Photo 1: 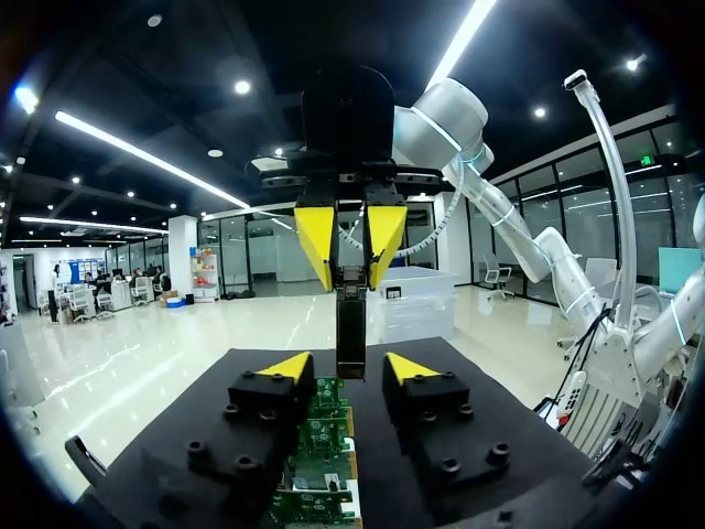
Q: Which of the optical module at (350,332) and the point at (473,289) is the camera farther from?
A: the point at (473,289)
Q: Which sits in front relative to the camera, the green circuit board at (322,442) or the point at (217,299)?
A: the green circuit board at (322,442)
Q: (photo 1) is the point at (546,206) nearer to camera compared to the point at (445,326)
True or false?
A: false
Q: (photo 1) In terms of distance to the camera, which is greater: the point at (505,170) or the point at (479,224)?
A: the point at (479,224)
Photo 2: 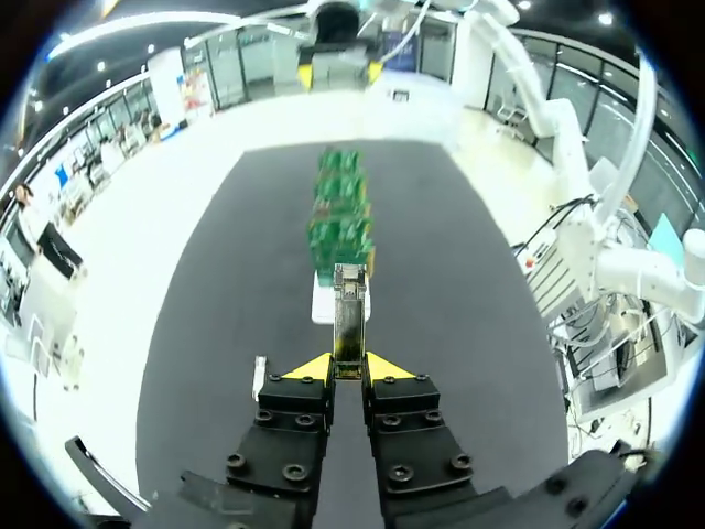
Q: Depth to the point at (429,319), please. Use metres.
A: 0.32 metres
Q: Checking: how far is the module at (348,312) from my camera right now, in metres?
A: 0.12 metres
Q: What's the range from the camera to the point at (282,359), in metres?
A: 0.28 metres
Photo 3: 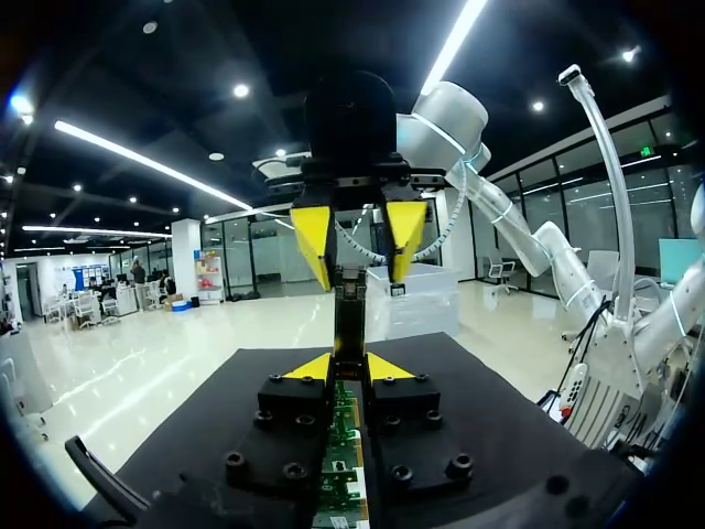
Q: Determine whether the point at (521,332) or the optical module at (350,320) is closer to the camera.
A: the optical module at (350,320)
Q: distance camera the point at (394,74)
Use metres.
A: 1.70 metres
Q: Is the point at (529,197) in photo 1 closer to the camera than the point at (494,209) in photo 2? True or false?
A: false
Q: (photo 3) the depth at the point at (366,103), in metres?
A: 0.14 metres
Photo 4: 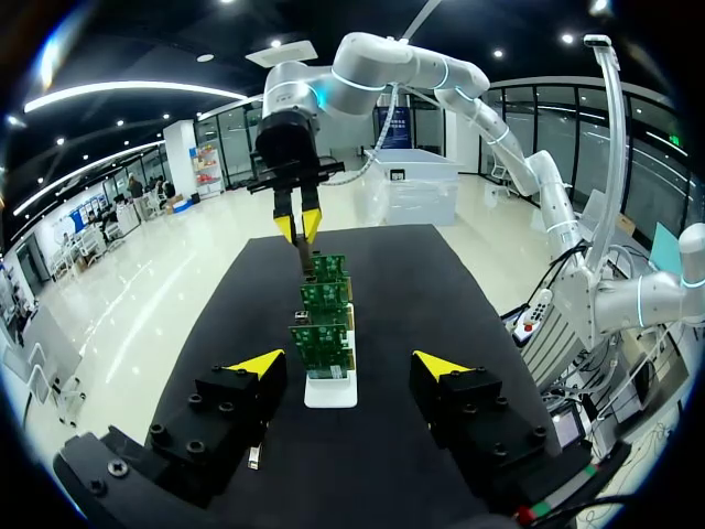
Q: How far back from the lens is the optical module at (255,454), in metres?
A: 0.22 metres
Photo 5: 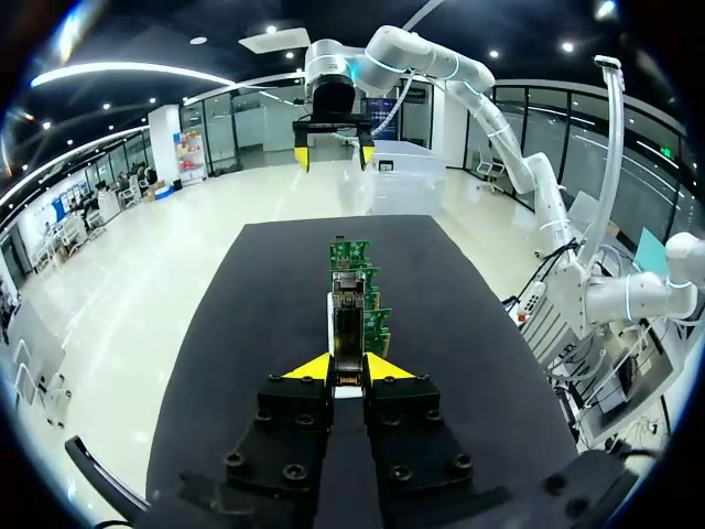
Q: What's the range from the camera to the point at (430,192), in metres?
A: 2.50 metres
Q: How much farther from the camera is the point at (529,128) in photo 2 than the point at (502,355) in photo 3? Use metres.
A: 1.39 metres
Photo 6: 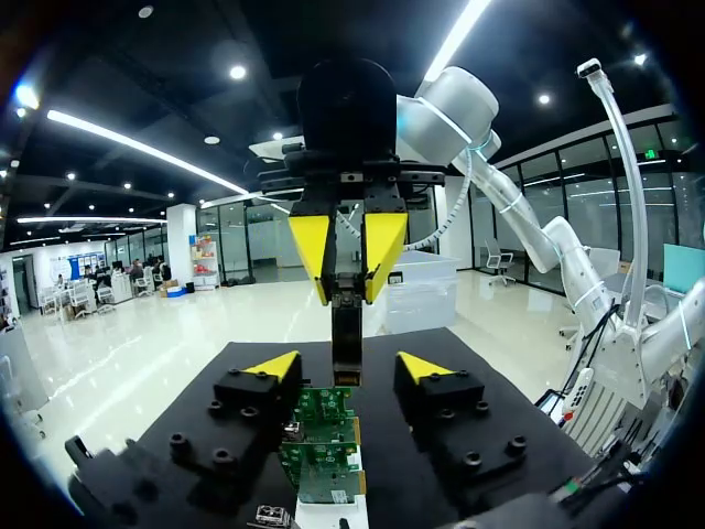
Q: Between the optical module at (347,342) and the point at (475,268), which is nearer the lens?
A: the optical module at (347,342)
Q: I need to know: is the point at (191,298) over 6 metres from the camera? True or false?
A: false
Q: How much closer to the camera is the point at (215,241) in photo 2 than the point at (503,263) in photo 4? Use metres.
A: 1.57 metres
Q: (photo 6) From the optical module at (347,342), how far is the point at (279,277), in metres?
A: 5.66 metres
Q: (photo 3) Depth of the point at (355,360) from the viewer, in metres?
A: 0.11 metres
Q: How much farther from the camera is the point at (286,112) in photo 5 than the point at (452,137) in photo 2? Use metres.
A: 2.26 metres
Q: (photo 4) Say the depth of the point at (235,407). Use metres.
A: 0.06 metres
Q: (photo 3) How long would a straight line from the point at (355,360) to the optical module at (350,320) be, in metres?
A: 0.02 metres
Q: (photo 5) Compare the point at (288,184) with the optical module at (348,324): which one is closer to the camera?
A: the optical module at (348,324)
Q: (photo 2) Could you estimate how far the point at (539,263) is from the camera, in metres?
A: 0.59 metres
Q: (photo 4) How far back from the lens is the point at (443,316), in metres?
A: 0.44 metres
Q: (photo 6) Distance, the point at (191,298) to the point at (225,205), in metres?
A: 2.64 metres
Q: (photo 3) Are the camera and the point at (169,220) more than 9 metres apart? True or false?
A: false
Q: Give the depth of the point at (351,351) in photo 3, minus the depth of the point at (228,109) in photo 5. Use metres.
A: -3.96 metres
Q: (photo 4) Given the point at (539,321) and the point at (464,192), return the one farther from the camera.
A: the point at (464,192)
